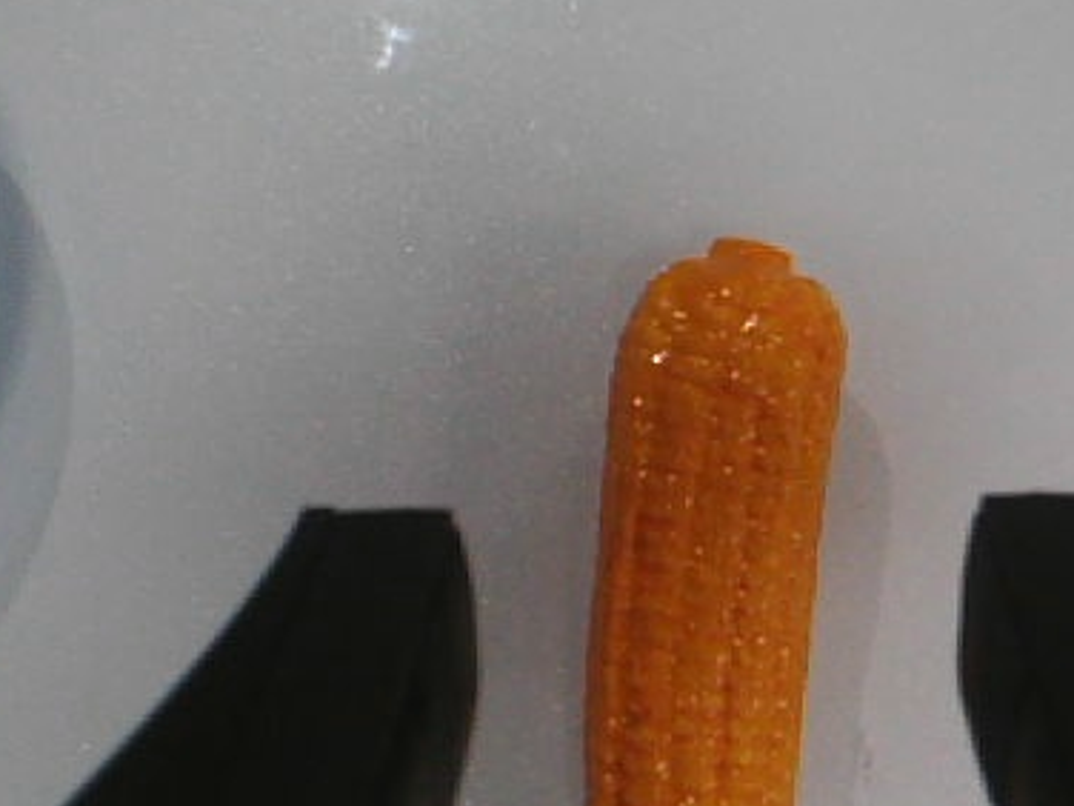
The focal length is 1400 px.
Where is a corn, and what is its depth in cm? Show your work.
Location: (712, 573)
Edges: (594, 581), (816, 606)
Size in pixels = sqrt((816 - 594)**2 + (606 - 581)**2) = 223 px
Actual size ~ 4.1 cm
Depth = focal length * actual size / size in pixels = 1400 * 4.1 / 223 = 25.7 cm
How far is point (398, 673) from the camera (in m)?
0.091
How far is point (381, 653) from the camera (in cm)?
9.3
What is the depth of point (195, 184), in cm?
32.0
